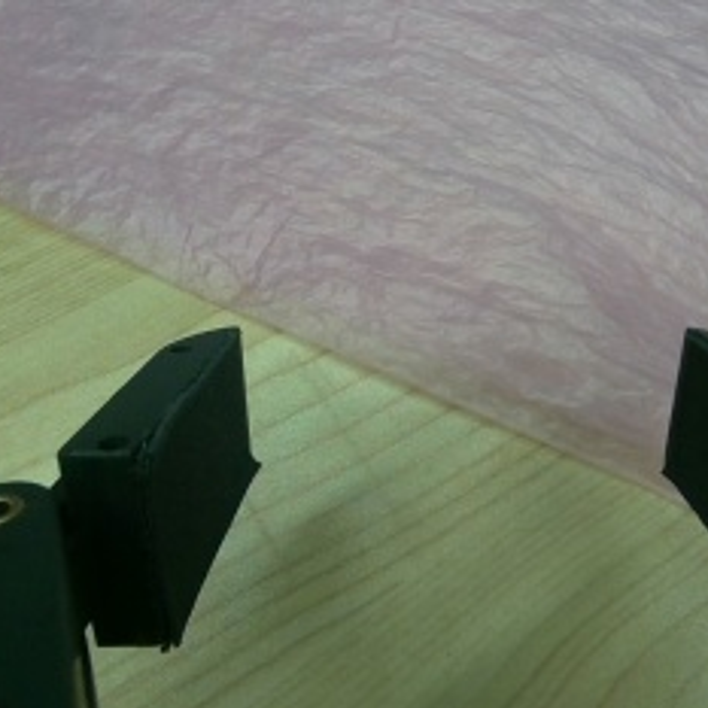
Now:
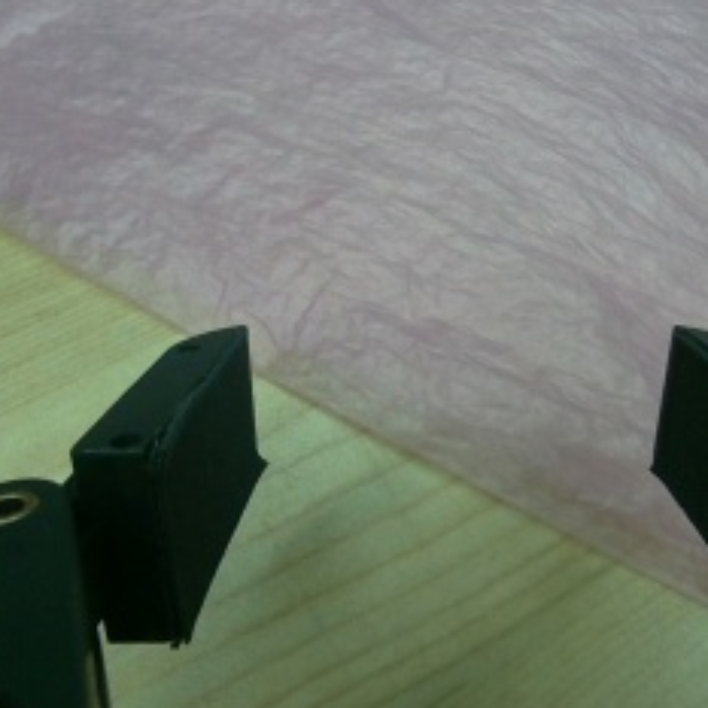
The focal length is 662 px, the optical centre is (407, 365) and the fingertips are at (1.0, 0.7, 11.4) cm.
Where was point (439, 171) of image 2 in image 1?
[390, 114]
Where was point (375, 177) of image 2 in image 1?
[329, 123]
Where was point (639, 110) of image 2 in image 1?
[581, 46]
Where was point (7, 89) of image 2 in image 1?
out of view
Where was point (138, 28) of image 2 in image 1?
out of view
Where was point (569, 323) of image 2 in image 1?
[515, 243]
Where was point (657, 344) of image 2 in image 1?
[600, 261]
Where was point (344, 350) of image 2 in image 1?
[303, 280]
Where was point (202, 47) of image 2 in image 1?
[159, 12]
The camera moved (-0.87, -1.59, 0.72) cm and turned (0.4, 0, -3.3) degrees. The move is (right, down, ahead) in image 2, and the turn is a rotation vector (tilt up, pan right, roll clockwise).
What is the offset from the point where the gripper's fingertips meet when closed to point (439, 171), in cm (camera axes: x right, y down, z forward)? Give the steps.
Same point in image 1: (390, 114)
Lens distortion: small
Corrected for the turn = (390, 114) rotated by (-0.4, 0, 3.3) degrees = (404, 119)
Shift in y = 119 - 171 = -52 px
Pixels from centre = 119 - 365 = -246 px
Depth = (focal length * move down - pixels from centre * move ahead) / shift = (662 * (-1.59) - (-246) * 0.72) / (-52) = (-1052.58 - (-177.12)) / (-52) = -875.46 / (-52) = 16.8 cm
Right of the camera = (x - centre x) * depth / focal length = (439 - 407) * 16.8 / 662 = 0.8 cm
Down from the camera = (y - centre y) * depth / focal length = (171 - 365) * 16.8 / 662 = -4.9 cm
From the fingertips = (right, down, depth) - fingertips = (0.8, -4.9, 16.8) - (1.0, 0.7, 11.4) = (-0.2, -5.6, 5.4) cm
Would closing now pinch that exact spot? no
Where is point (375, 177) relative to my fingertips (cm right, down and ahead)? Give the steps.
Same point in image 1: (329, 123)
Lens distortion: small
Corrected for the turn = (329, 123) rotated by (-0.4, 0, 3.3) degrees = (343, 124)
Shift in y = 124 - 177 = -53 px
Pixels from centre = 124 - 365 = -241 px
Depth = (focal length * move down - pixels from centre * move ahead) / shift = (662 * (-1.59) - (-241) * 0.72) / (-53) = (-1052.58 - (-173.52)) / (-53) = -879.06 / (-53) = 16.6 cm
Right of the camera = (x - centre x) * depth / focal length = (375 - 407) * 16.6 / 662 = -0.8 cm
Down from the camera = (y - centre y) * depth / focal length = (177 - 365) * 16.6 / 662 = -4.7 cm
From the fingertips = (right, down, depth) - fingertips = (-0.8, -4.7, 16.6) - (1.0, 0.7, 11.4) = (-1.8, -5.4, 5.2) cm
Would closing now pinch that exact spot? no
